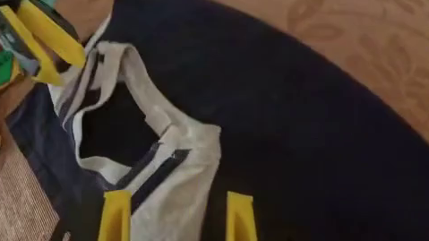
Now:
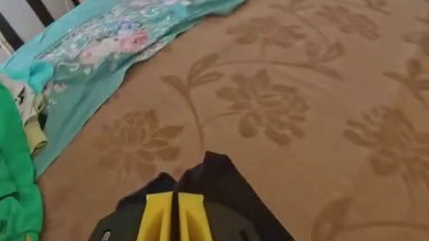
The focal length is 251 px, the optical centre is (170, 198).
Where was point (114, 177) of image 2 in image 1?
[104, 2]
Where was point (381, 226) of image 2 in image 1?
[356, 16]
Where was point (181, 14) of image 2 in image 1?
out of view
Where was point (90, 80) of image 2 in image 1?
out of view
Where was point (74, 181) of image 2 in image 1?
[65, 15]
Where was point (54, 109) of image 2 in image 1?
out of view
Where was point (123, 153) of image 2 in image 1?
out of view
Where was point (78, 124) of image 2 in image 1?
out of view
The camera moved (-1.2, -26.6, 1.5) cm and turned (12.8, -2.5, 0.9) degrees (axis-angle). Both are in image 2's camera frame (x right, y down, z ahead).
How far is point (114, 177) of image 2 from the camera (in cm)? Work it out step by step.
Match in image 1: (104, 2)
Lens distortion: too large to triangulate
Estimated depth ≈ 50.4 cm
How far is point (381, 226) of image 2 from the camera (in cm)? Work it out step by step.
Match in image 1: (356, 16)
Lens distortion: too large to triangulate
Estimated depth ≈ 29.5 cm
